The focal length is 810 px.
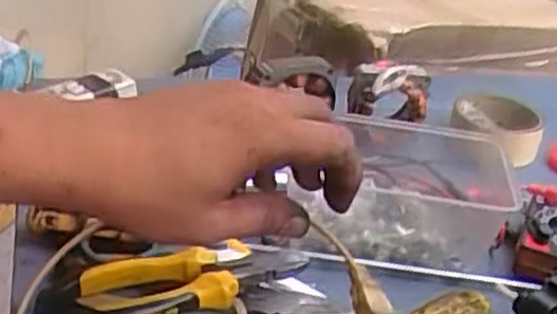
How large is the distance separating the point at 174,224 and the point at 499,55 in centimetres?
71.3

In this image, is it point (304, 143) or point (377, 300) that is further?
point (377, 300)

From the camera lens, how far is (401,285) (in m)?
0.59

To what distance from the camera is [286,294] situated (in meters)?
0.52

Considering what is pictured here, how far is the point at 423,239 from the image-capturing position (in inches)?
22.80

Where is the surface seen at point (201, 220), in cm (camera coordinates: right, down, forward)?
(-3.7, 3.0, 38.1)

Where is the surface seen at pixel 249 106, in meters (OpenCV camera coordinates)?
(-0.013, -0.023, 0.364)

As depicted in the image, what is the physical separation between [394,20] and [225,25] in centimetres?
73.5

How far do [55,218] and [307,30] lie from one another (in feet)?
1.87

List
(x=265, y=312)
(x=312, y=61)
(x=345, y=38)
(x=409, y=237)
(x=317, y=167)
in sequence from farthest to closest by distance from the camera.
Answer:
(x=345, y=38) → (x=312, y=61) → (x=409, y=237) → (x=265, y=312) → (x=317, y=167)

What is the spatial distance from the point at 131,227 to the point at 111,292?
133mm

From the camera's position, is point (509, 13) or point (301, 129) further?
point (509, 13)

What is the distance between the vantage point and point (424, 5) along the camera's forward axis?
3.663 ft

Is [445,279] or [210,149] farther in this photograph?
[445,279]

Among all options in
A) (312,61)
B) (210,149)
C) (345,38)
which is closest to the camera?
(210,149)

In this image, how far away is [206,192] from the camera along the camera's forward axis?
14.51 inches

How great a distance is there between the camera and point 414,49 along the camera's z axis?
950 millimetres

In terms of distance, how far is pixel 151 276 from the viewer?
51.0 centimetres

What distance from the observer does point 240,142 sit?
0.36m

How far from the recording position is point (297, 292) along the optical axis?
526 mm

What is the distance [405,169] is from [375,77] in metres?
0.09

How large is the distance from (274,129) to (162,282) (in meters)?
0.18

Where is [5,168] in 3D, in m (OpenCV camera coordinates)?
(-0.120, 0.005, 0.352)
